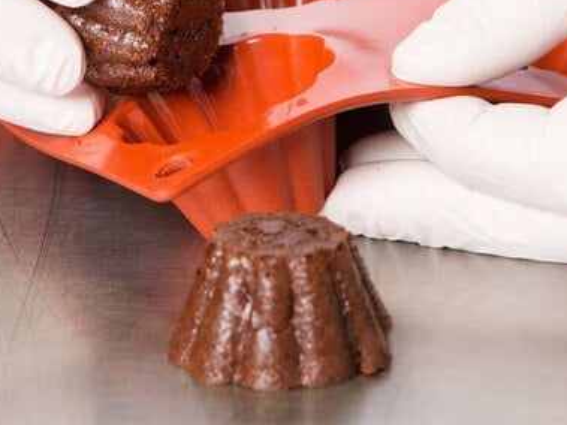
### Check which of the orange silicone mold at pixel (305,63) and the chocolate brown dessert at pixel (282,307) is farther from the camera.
The orange silicone mold is the farther one.

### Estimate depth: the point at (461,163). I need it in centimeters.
The camera is 53.6 centimetres from the point at (461,163).

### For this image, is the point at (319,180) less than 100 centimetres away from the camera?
yes

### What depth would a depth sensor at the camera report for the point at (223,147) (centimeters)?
It's 52.3 centimetres away.

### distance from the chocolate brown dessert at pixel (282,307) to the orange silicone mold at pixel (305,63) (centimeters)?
Around 10.7 centimetres.

